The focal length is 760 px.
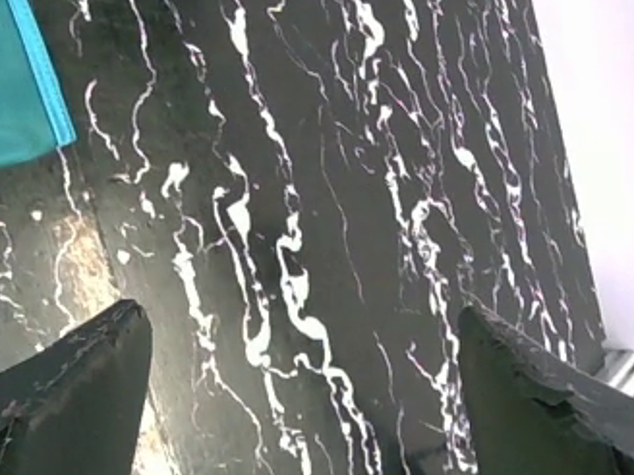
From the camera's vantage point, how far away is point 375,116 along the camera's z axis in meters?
0.529

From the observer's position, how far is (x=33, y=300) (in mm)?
342

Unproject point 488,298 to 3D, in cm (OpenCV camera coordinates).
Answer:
(13.9, 4.9, 61.5)

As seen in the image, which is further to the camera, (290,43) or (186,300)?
(290,43)

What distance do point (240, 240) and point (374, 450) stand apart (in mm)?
177

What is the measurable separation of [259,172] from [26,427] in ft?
1.208

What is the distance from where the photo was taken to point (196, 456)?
1.311 feet

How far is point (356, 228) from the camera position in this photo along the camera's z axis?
0.506 m

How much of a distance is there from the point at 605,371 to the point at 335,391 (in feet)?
1.397

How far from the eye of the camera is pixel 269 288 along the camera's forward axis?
44.6 centimetres

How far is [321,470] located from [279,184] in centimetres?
17.7

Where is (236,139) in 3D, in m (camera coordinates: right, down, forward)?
(-0.046, -0.056, 0.435)

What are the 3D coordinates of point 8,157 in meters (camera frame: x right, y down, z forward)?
(-0.131, -0.034, 0.319)

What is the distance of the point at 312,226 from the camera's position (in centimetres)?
47.5

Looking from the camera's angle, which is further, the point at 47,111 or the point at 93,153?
the point at 93,153

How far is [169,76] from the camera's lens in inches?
15.92

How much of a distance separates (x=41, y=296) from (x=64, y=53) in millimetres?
117

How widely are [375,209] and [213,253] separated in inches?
5.71

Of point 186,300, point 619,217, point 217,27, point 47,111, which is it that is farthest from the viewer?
point 619,217

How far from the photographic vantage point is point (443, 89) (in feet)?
1.942

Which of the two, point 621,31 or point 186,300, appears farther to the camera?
point 621,31

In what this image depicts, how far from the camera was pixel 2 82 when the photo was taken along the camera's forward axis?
1.026ft

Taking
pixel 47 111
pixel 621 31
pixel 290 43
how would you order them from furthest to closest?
1. pixel 621 31
2. pixel 290 43
3. pixel 47 111
